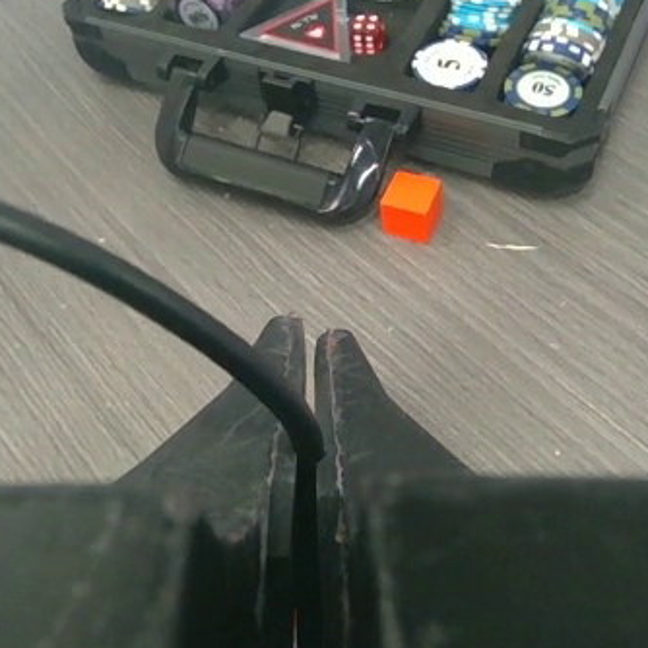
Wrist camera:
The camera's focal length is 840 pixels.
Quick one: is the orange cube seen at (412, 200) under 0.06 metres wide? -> yes
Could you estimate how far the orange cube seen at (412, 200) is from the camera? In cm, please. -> Depth: 42.8 centimetres.
